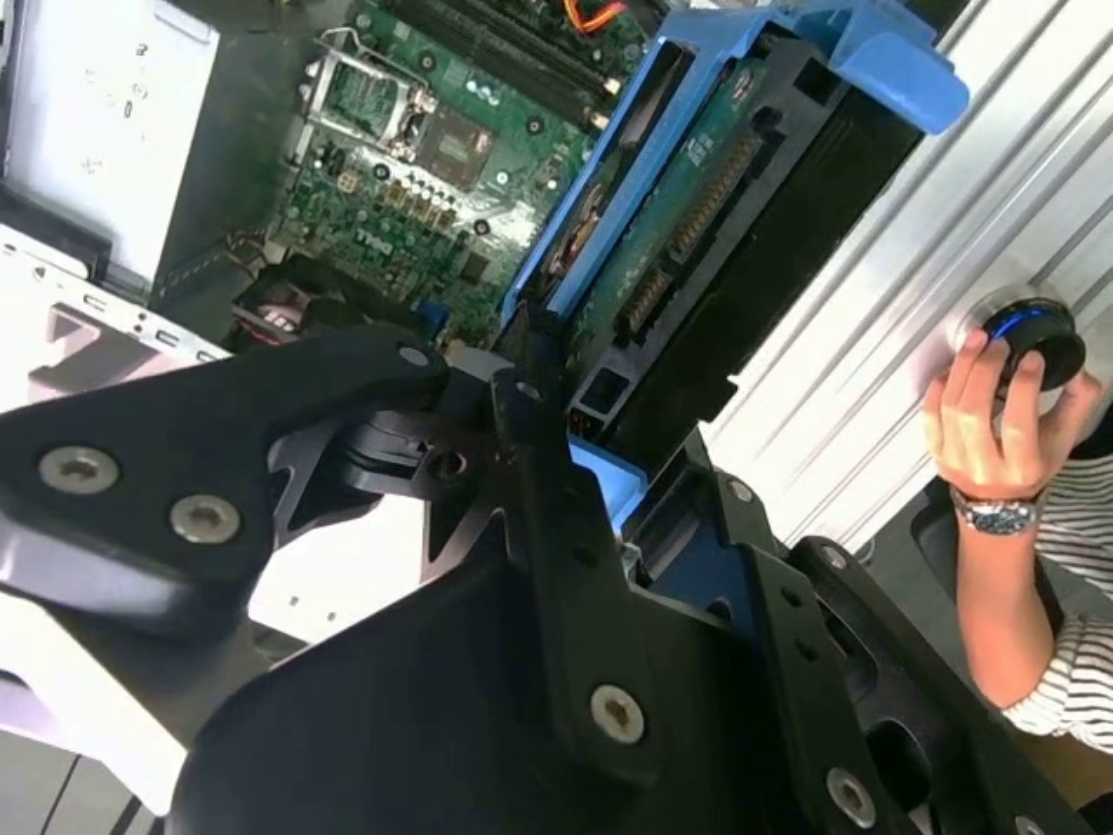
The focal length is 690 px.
The estimated depth of the processor chip at x=458, y=146 from the camera is 44 cm.
Width-wise, the processor chip at x=458, y=146 comes in at 4 cm.
